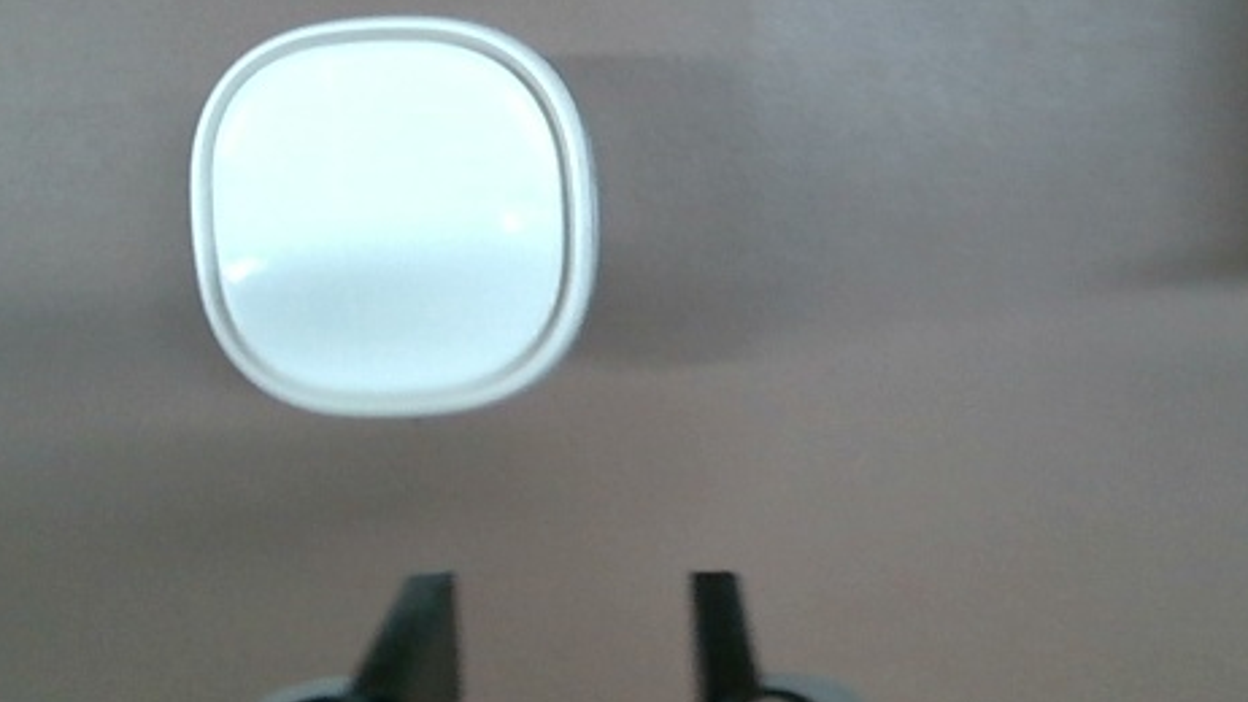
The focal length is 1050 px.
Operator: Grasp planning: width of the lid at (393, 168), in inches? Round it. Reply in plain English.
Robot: Width-wise, the lid at (393, 168) comes in at 5 inches.
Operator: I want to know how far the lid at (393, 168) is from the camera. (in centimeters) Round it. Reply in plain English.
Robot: The estimated depth of the lid at (393, 168) from the camera is 33 centimeters.
